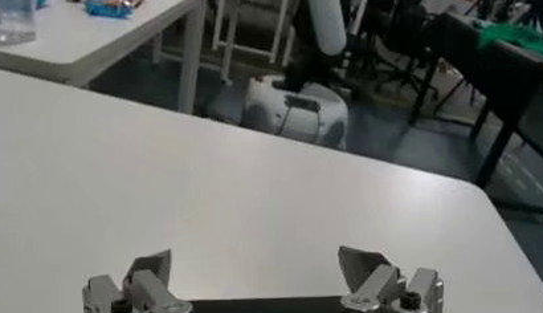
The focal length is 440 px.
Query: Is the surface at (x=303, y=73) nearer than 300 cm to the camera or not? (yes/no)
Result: Yes
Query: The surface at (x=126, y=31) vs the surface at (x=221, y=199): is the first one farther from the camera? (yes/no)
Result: Yes
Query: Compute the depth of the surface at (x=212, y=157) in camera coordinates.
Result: 50 cm.
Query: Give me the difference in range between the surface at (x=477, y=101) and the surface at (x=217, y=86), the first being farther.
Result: Around 91 cm, I think.
